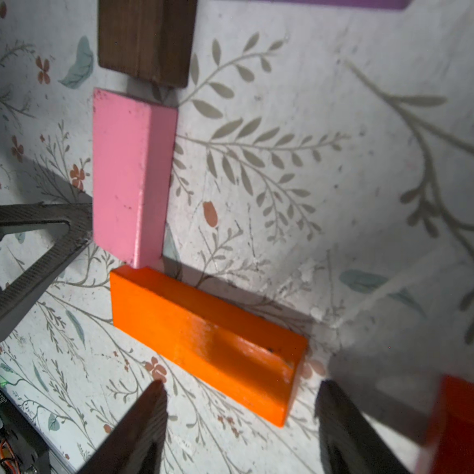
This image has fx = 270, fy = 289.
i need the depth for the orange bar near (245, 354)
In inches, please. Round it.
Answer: 4 in or so.
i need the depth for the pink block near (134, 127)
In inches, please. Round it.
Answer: 4 in or so.
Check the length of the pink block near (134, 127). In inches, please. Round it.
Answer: I'd guess 2 in.
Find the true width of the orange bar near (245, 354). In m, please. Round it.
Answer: Something like 0.03 m.
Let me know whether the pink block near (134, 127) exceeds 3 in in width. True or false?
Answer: False.
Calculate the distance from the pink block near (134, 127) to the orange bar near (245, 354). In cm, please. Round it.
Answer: About 8 cm apart.
